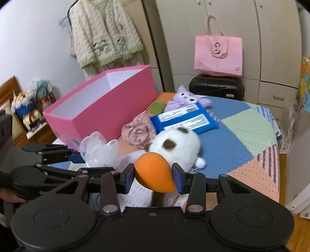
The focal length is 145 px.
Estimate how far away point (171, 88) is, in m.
1.29
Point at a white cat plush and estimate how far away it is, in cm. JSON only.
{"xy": [175, 146], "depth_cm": 19.3}
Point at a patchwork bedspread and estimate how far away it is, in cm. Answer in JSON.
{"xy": [248, 135], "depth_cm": 25.0}
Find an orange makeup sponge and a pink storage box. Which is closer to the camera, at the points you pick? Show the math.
Orange makeup sponge: pixel (154, 171), depth ≈ 13.1 cm
Pink storage box: pixel (108, 108), depth ≈ 29.3 cm
Comparison: 13.1 < 29.3
Closer: orange makeup sponge
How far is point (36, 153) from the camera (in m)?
0.17
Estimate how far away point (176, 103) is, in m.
0.34
